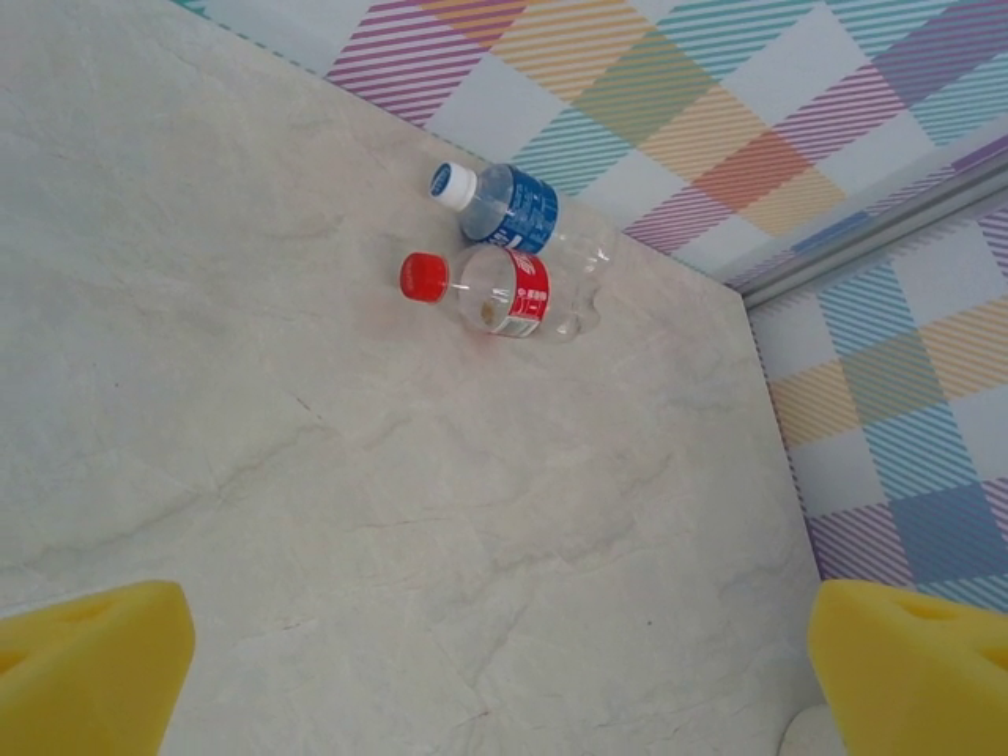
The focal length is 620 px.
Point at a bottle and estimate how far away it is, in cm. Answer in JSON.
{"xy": [506, 292], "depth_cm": 40.7}
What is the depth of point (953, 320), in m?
0.655
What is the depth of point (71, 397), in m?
0.269
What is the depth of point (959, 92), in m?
0.540
